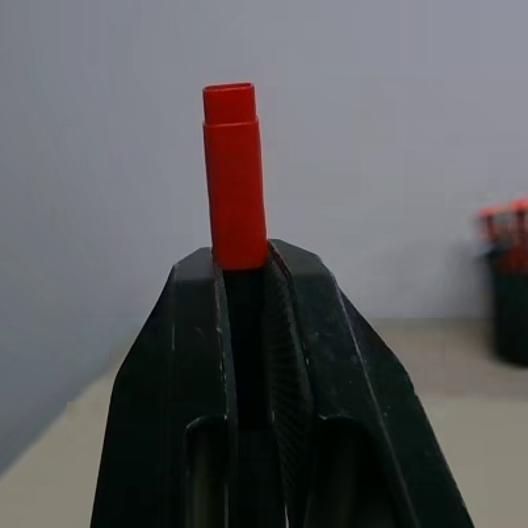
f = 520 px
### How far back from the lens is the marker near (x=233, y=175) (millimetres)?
Around 88 millimetres.

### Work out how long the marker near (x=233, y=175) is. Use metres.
Around 0.032 metres, longest side.

